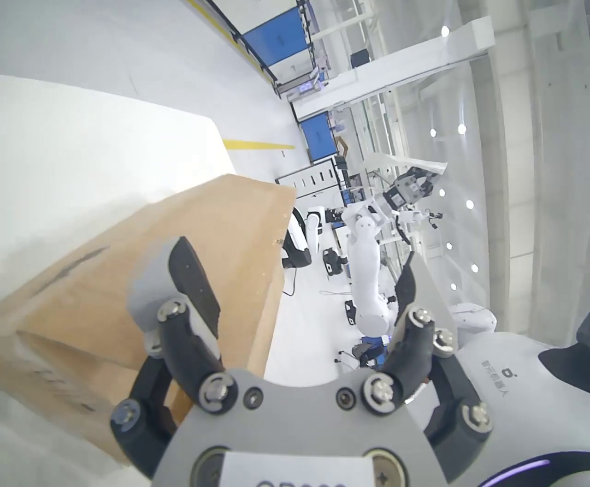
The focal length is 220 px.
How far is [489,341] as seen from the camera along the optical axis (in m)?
0.48

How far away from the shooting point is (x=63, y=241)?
0.25m

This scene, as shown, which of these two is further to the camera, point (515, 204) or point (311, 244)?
point (515, 204)

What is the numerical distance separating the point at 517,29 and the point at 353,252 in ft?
27.78

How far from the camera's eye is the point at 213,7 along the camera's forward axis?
7.789 ft

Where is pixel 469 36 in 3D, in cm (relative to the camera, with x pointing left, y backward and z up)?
(-412.8, -480.3, 507.6)

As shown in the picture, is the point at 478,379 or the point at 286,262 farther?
the point at 286,262

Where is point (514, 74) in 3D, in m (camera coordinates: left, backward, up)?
(-5.418, -4.932, 4.320)

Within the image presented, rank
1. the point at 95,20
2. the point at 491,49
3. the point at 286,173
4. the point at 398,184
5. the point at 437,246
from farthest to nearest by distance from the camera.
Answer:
the point at 437,246, the point at 491,49, the point at 286,173, the point at 95,20, the point at 398,184

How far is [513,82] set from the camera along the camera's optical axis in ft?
16.42

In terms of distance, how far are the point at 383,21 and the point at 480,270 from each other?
26.646 feet

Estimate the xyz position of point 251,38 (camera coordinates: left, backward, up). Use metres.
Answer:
(0.764, -3.226, 3.147)

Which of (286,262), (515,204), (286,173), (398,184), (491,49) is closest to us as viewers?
(398,184)

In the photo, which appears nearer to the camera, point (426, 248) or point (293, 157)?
point (293, 157)

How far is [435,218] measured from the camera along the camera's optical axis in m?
2.14

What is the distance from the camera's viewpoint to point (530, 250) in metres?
6.17

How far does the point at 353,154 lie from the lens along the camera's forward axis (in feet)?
24.77

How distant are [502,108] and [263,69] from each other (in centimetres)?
607.0

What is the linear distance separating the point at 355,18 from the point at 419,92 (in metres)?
2.79

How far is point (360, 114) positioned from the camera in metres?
7.09

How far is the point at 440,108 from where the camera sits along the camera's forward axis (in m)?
6.45

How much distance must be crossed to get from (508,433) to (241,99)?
3.54 meters

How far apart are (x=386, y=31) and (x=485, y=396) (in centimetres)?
839.5
